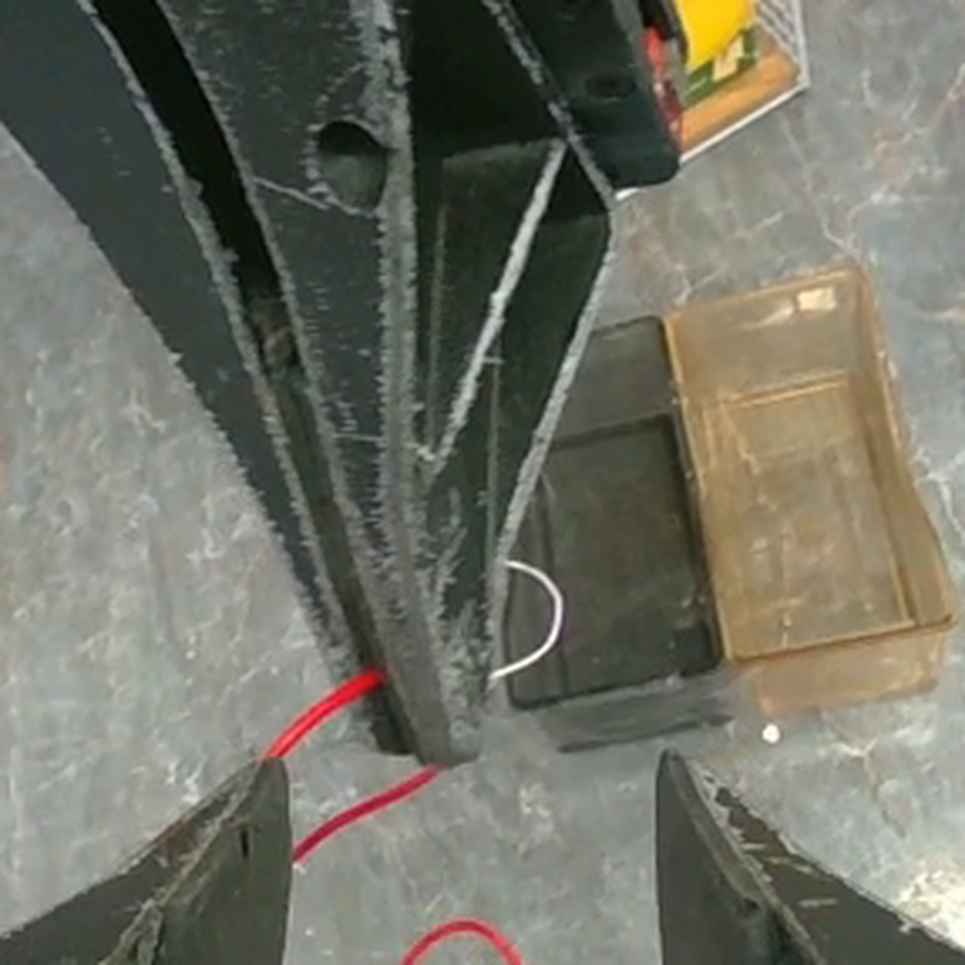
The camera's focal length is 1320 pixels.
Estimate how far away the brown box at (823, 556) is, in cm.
53.6
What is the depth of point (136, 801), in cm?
59.1
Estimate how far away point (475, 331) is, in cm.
15.9
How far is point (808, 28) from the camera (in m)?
0.664
